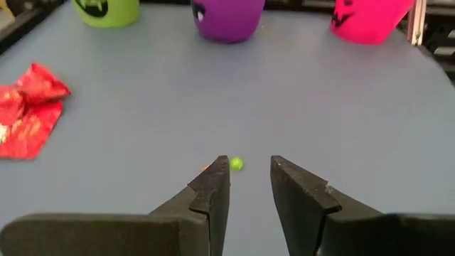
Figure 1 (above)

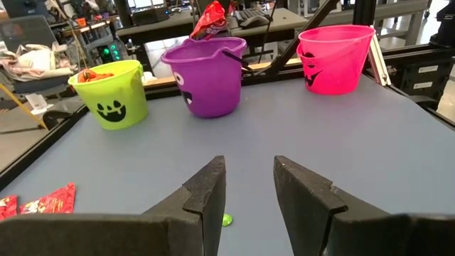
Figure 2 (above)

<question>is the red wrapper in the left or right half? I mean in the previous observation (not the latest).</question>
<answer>left</answer>
